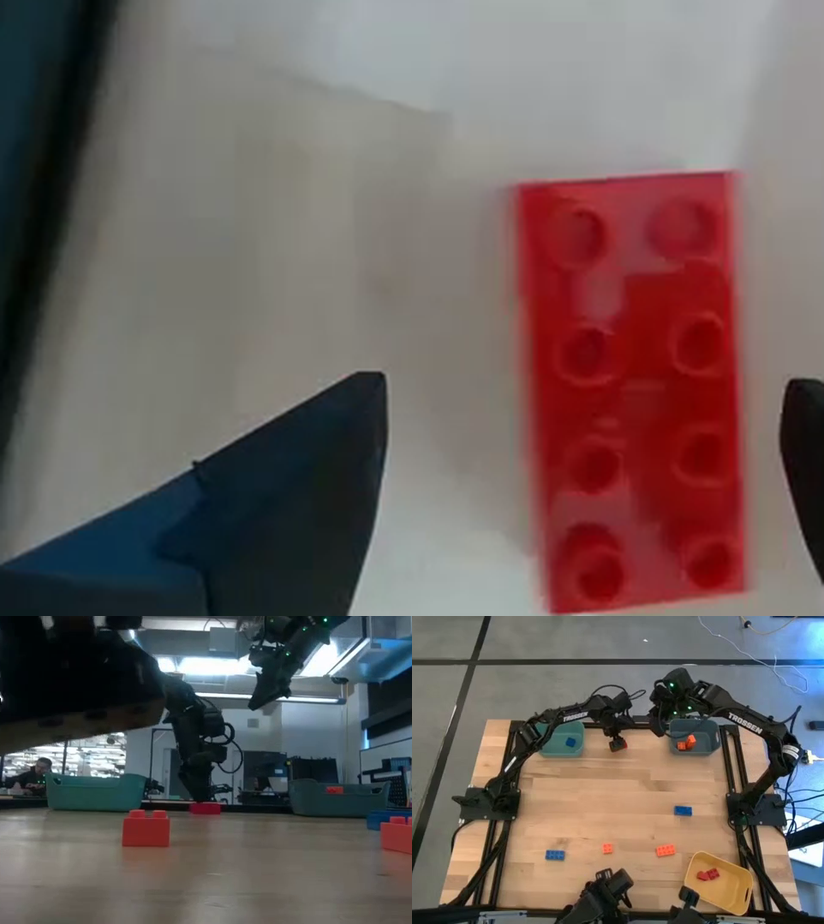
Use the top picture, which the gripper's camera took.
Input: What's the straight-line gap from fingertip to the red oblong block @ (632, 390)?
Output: ~0.9 cm
